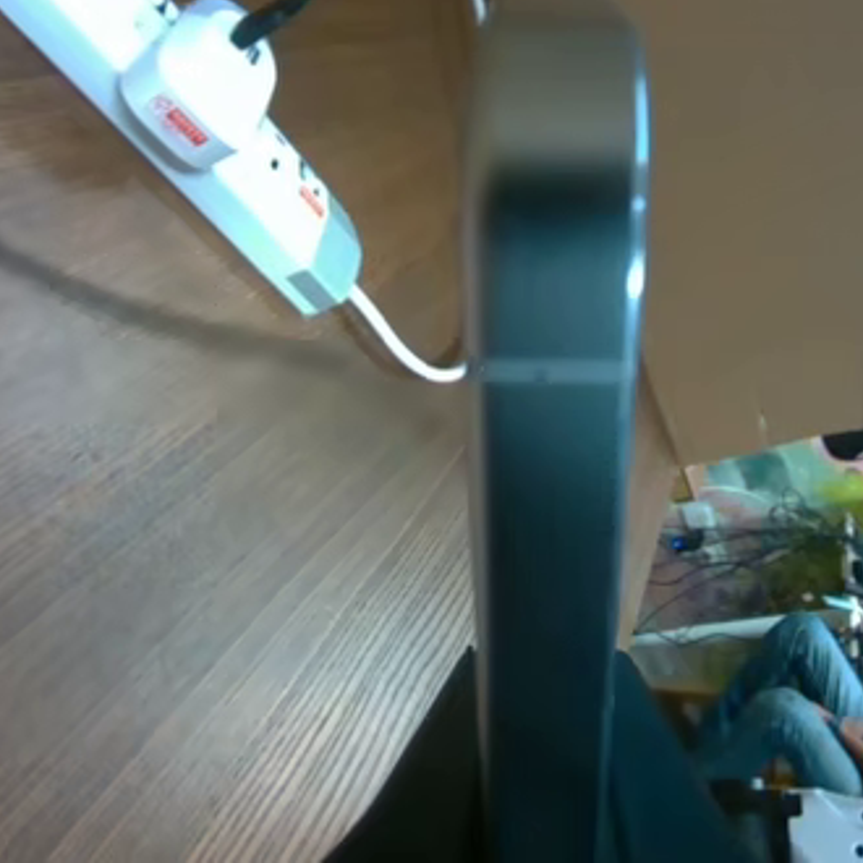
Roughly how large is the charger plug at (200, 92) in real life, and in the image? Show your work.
Real span ≈ 5.4 cm
Edge pixels: (156, 137), (248, 45)
Apparent span = sqrt((248 - 156)^2 + (137 - 45)^2) = 130 px
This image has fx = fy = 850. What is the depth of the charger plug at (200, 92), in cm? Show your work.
Distance = focal length * real span / apparent span = 850 * 5.4 / 130 = 35.3 cm
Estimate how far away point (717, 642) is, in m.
2.244
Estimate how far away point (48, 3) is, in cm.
31.7
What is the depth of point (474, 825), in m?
0.070
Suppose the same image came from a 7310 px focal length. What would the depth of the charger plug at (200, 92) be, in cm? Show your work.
Distance = focal length * real span / apparent span = 7310 * 5.4 / 130 = 303.6 cm
